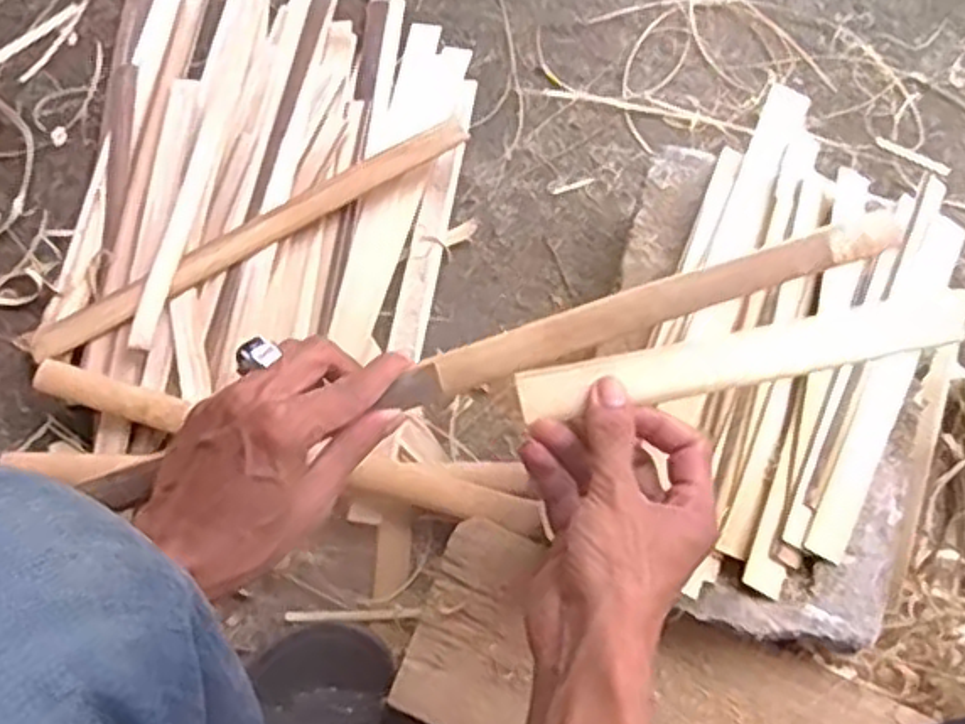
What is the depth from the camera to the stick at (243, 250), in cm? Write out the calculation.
Opposite edges: (26, 354), (465, 129)
True size across the view: about 35.3 cm
Size in pixels = sqrt((465 - 26)^2 + (354 - 129)^2) = 493 px
Focal length: about 940 px
Depth = focal length * true size / size in pixels = 940 * 35.3 / 493 = 67.3 cm
